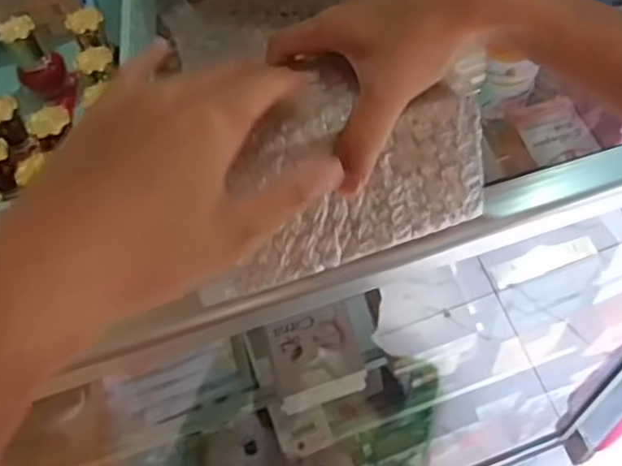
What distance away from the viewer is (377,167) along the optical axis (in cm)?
31.3

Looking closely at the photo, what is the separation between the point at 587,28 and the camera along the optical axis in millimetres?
257

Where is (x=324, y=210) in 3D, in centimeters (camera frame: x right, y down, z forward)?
(0.9, -1.3, 32.3)

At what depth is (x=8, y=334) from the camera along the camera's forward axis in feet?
0.690

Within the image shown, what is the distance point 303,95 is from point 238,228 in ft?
0.304

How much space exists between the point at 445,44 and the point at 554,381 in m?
0.666

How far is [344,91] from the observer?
12.30 inches

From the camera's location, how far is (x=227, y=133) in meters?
0.240

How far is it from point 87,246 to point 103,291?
1.6cm

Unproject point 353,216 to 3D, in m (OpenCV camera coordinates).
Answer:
(0.023, -0.011, 0.331)

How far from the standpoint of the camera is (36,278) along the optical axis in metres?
0.215

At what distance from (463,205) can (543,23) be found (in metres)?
0.114

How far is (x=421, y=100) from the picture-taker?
0.300m

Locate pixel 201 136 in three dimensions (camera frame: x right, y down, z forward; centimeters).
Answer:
(-3.8, -3.6, 23.5)

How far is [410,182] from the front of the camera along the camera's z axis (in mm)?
324

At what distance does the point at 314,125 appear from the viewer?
30.1cm

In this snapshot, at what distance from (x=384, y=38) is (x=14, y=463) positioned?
0.879m
